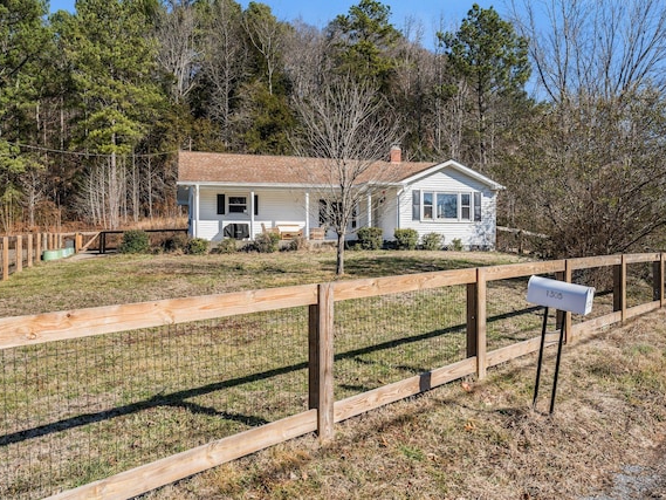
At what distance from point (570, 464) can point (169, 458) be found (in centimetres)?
257

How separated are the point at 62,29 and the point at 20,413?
3280 cm

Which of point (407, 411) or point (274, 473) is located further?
point (407, 411)

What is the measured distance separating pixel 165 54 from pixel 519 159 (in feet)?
112

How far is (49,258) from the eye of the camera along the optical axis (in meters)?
16.3

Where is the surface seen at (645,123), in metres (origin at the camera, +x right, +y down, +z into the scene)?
(5.56, -2.25, 8.67)

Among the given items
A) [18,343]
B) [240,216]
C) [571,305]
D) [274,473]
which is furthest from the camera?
[240,216]

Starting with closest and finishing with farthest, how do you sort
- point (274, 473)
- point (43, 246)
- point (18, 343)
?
1. point (18, 343)
2. point (274, 473)
3. point (43, 246)

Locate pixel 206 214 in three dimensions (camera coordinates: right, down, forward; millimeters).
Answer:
(-5369, -1489, 20191)

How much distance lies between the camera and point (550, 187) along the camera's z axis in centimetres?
920

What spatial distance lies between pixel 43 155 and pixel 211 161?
16623 mm

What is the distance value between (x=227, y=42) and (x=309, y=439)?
40.1 meters

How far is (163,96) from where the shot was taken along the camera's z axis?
1272 inches

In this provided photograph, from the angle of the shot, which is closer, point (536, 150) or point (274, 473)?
point (274, 473)

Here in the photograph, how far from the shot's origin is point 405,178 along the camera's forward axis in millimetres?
20799

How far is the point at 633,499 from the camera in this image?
2853 mm

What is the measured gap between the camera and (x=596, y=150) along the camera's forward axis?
29.6 feet

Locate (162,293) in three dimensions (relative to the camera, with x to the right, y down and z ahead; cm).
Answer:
(-327, 83, 909)

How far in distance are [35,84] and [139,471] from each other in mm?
34207

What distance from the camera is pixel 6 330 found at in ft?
6.67

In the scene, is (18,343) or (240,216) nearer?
(18,343)

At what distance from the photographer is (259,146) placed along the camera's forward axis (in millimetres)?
33263

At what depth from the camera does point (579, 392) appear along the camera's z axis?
4.45 meters
